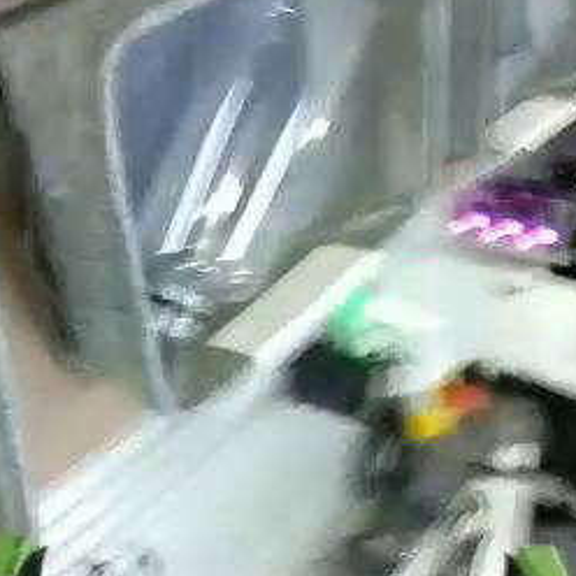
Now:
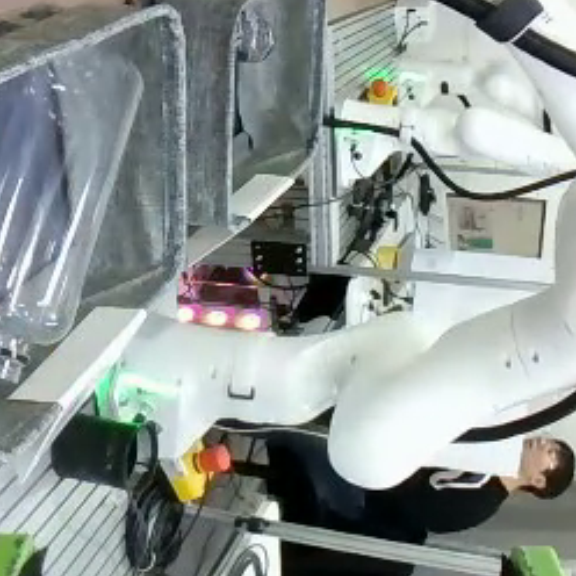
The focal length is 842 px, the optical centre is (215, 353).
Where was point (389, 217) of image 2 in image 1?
out of view
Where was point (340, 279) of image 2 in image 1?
out of view
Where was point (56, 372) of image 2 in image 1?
[257, 323]
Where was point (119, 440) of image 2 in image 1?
[353, 372]
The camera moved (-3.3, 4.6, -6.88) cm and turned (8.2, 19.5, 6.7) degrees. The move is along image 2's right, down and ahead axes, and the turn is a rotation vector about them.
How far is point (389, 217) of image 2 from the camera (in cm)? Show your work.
Match in image 1: out of view, so can't triangulate
Estimated depth ≈ 248.5 cm
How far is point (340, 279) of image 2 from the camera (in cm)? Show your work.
Match in image 1: out of view, so can't triangulate
Estimated depth ≈ 219.8 cm
